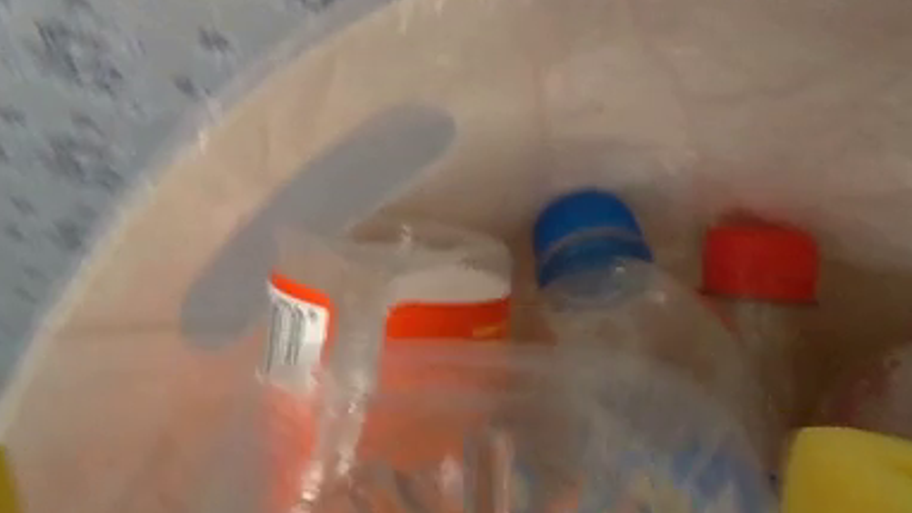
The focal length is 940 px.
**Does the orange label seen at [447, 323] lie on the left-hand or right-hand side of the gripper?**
My answer: right.

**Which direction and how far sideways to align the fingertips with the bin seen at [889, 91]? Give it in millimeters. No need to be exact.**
About 112 mm to the right, I think.

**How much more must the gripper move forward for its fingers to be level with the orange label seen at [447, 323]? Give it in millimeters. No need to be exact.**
About 98 mm.

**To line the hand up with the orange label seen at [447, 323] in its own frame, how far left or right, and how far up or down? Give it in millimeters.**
Move 12 mm to the right and 55 mm down.

